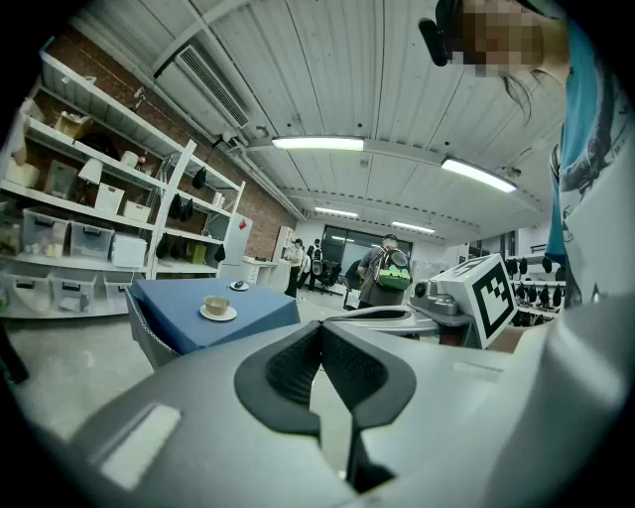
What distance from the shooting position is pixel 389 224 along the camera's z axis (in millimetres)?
4897

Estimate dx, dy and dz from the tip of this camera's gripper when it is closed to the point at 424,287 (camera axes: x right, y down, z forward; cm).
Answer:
(11.3, -1.0, 4.0)

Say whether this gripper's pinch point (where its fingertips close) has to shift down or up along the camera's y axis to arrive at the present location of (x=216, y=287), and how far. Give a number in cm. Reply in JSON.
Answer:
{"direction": "down", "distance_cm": 18.0}

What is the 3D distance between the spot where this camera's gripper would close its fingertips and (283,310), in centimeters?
82.4

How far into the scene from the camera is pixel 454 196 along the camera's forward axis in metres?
2.278

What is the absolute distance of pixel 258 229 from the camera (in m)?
3.669

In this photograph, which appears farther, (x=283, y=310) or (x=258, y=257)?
(x=258, y=257)

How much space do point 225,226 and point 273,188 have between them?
5.379 ft

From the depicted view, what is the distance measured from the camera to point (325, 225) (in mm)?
5452

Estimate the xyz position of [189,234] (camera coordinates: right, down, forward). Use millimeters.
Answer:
(-1527, -180, 1420)

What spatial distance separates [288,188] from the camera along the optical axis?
3974mm

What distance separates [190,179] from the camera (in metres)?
1.689

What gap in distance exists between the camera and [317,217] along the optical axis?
5.376 meters

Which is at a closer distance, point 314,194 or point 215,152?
point 215,152

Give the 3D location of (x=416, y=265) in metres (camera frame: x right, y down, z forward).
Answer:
(3.211, 0.515, 4.478)

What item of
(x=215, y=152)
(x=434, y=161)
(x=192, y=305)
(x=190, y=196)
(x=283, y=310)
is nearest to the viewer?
(x=192, y=305)

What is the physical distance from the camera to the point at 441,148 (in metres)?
1.425

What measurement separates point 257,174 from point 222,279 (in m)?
2.490

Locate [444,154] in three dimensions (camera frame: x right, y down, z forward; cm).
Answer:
(172.0, -131.8, 148.4)

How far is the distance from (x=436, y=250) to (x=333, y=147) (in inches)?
205.63

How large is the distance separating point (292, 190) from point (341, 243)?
97.45 inches

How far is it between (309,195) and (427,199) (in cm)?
286.9

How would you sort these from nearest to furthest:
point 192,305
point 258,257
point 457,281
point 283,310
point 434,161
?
point 457,281 < point 192,305 < point 283,310 < point 434,161 < point 258,257

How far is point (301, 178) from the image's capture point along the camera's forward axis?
3281 millimetres

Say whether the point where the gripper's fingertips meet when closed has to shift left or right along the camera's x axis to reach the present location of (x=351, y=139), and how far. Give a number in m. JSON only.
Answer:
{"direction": "right", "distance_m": 0.348}

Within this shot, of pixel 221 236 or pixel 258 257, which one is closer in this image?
pixel 221 236

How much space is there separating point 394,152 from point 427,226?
10.602 feet
